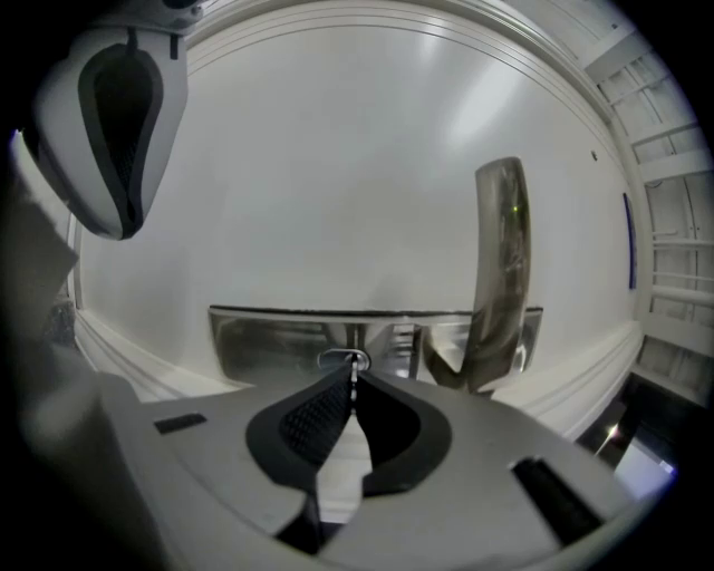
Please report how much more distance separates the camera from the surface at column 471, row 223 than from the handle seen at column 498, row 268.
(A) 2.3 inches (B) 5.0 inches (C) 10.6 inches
A

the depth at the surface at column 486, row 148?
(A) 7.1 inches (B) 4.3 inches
B

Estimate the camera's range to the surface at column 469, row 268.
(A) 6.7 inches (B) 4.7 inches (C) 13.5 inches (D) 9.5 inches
B

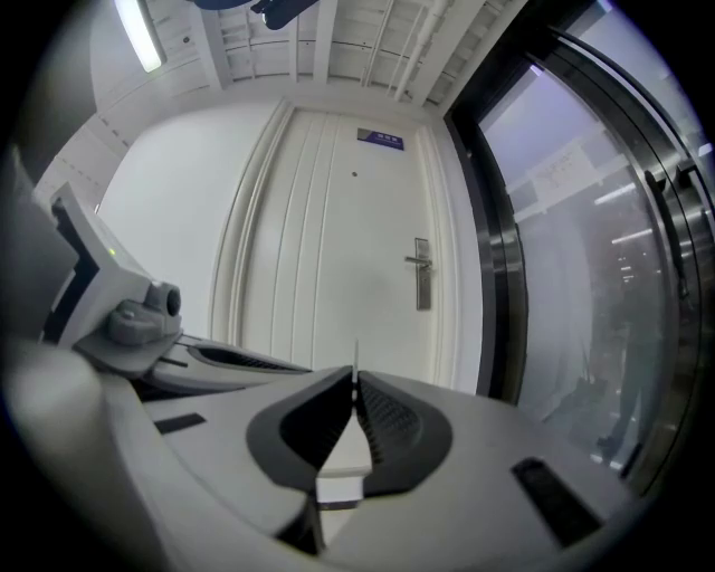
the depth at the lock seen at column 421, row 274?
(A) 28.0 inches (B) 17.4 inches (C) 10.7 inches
A

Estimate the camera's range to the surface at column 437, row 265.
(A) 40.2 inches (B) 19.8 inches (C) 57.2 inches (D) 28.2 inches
D

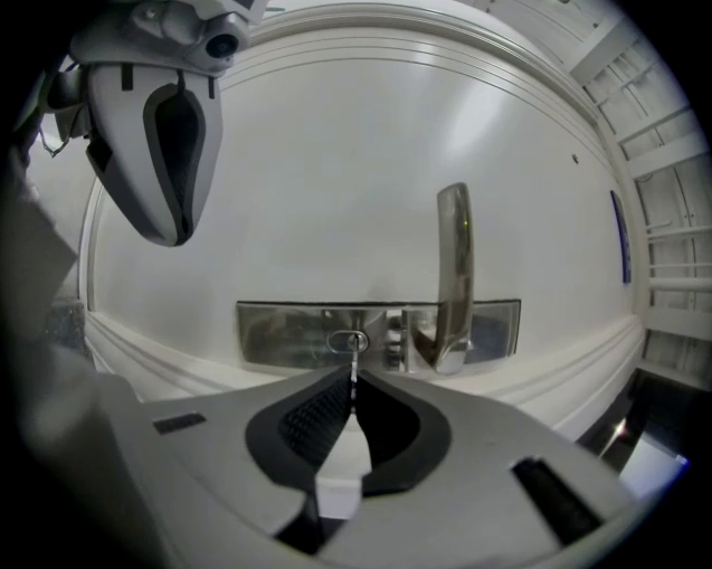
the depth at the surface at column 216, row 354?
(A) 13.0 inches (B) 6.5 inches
B

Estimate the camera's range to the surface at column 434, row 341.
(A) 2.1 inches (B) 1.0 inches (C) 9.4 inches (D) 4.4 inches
D

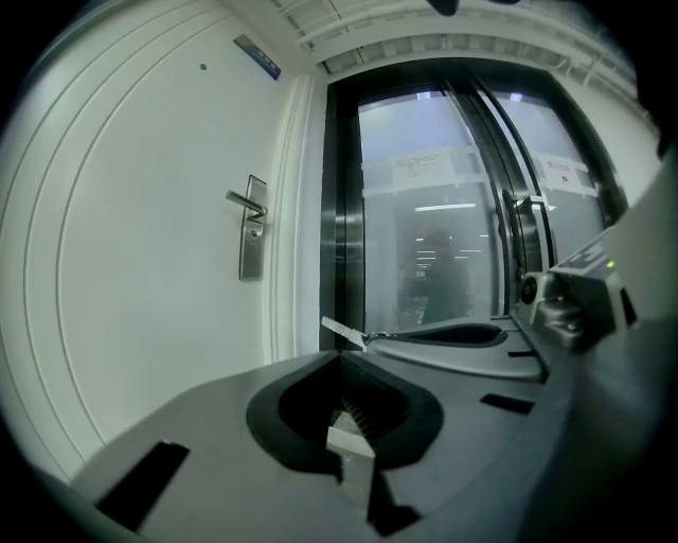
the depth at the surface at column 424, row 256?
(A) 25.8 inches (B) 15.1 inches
A

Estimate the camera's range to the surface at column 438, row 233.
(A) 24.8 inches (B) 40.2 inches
A

